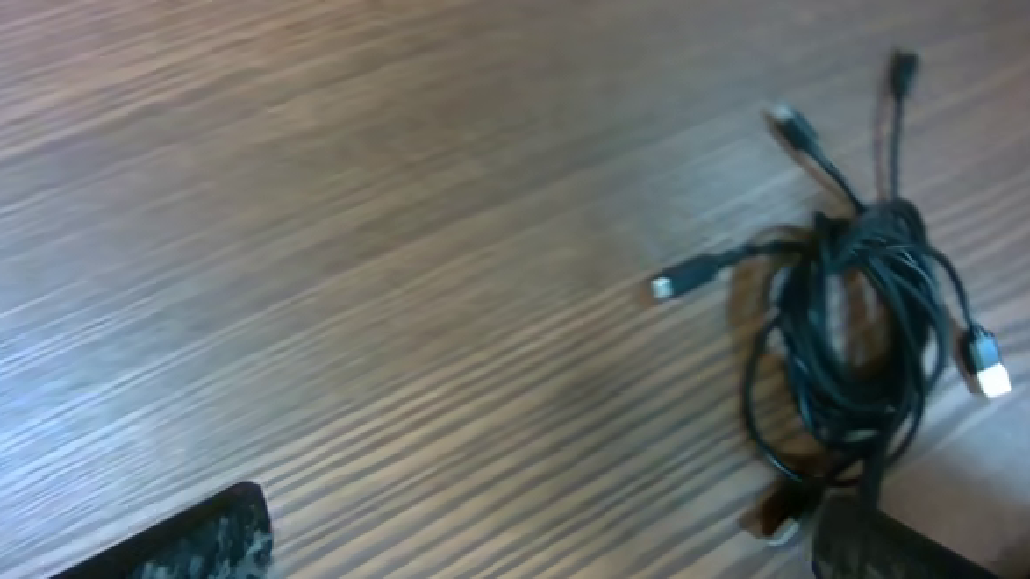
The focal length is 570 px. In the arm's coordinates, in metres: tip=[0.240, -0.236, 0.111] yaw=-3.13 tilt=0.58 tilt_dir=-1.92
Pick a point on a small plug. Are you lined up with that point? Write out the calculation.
Small plug: at (979, 343)
Where the gripper would land: (471, 431)
Offset right in the image ≈ 0.251 m
Offset up in the image ≈ 0.037 m
Image right, in the arm's axes = (cos(yaw), sin(yaw)) = (cos(-3.13), sin(-3.13)) = (-1.000, -0.012)
Image up, in the arm's axes = (-sin(yaw), cos(yaw)) = (0.012, -1.000)
Move = offset right × image right + offset up × image up = 0.251 × (-1.000, -0.012) + 0.037 × (0.012, -1.000) = (-0.251, -0.040) m
Target = tip + move = (0.240, -0.236) + (-0.251, -0.040) = (-0.011, -0.276) m
Distance to move = √((-0.251)² + (-0.040)²) = 0.254 m
Lined up (within 0.02 m)? 0.254 ≥ 0.02, so no
